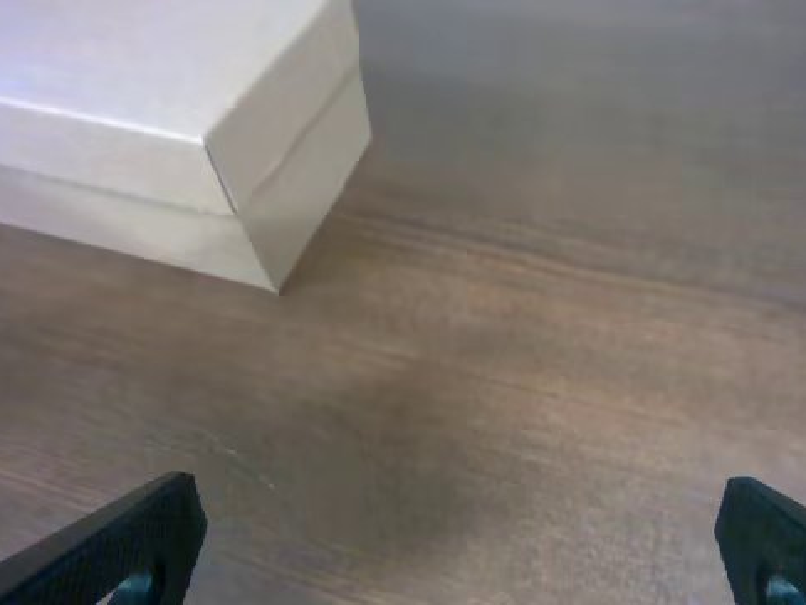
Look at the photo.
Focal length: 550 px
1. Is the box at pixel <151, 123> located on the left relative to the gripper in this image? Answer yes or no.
Yes
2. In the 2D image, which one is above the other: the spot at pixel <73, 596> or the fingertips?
The fingertips
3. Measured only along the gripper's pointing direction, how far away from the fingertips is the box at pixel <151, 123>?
Approx. 149mm
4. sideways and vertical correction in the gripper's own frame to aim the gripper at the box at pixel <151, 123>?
Left: 123mm, up: 46mm
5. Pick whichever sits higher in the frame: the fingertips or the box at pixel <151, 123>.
The box at pixel <151, 123>
